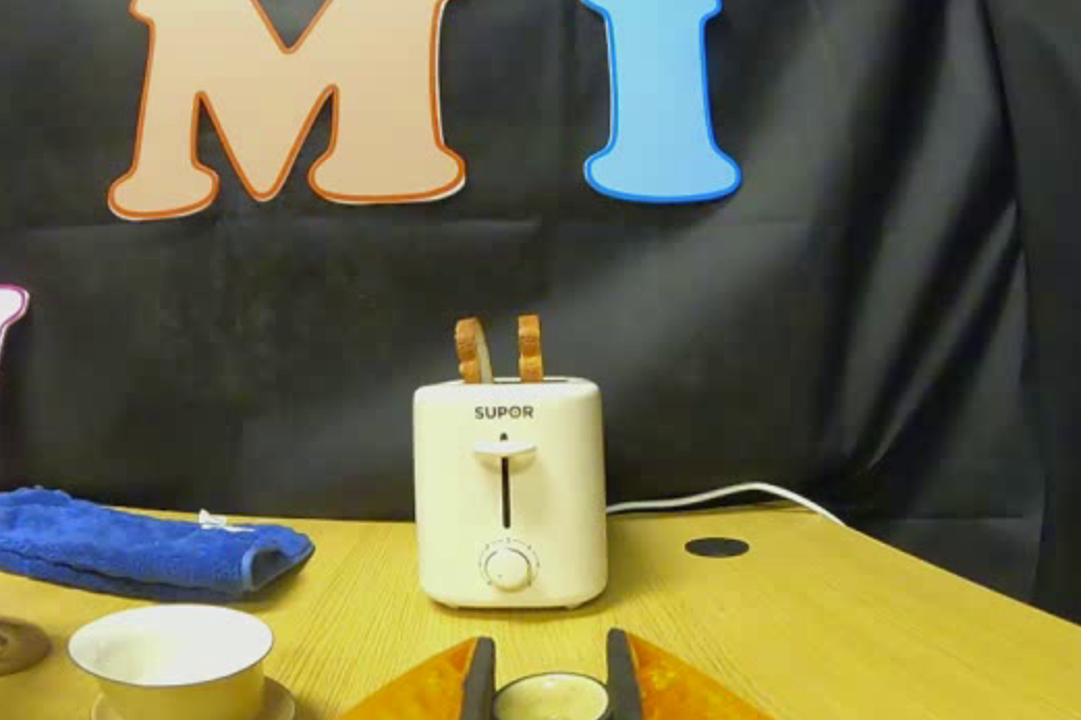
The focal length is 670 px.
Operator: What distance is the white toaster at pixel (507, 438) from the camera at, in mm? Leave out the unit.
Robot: 446
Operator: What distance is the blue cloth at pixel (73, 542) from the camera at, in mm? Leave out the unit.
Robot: 418
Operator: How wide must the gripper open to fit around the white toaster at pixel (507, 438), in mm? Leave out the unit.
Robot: 132
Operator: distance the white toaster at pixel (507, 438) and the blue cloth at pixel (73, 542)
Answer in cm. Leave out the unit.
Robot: 37.8
